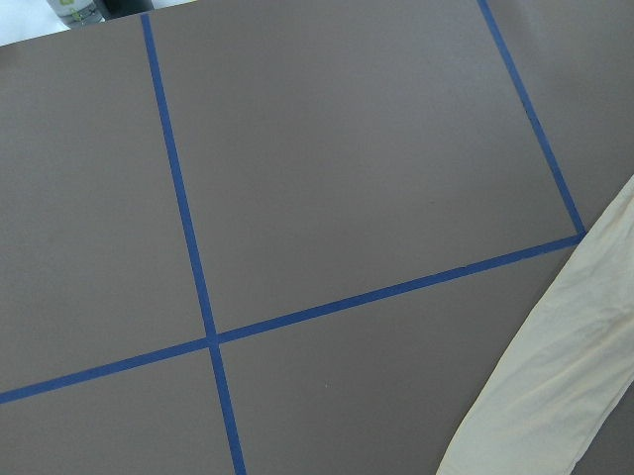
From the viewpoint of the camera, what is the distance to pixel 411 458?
1.428 feet

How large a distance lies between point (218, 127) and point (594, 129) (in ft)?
1.394

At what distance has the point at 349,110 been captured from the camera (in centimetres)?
52.5

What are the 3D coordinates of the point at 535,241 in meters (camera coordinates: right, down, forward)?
(0.230, 0.002, 0.487)

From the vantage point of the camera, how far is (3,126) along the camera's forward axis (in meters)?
0.520

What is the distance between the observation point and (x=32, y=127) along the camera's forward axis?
519mm

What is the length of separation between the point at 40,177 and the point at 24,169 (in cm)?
2.1

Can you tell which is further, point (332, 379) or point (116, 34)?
point (116, 34)

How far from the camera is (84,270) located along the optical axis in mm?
479

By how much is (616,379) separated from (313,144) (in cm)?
39.0

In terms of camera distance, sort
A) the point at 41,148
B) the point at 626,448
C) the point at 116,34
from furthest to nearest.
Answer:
the point at 116,34
the point at 41,148
the point at 626,448

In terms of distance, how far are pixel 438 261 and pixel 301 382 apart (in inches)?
7.34

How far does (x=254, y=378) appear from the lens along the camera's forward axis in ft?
1.486

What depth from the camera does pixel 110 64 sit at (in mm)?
539

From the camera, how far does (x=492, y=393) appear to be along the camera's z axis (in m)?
0.446

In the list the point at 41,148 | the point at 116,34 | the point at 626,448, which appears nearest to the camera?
the point at 626,448

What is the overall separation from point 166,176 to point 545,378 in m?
0.442

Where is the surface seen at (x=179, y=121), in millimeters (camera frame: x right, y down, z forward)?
(-156, -135, 521)

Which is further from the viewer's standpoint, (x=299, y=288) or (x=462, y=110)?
(x=462, y=110)

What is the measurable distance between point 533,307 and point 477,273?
63 millimetres

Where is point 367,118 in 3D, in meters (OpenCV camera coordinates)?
(0.056, -0.138, 0.522)

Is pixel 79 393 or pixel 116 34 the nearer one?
pixel 79 393

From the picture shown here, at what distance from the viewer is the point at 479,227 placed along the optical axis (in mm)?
491
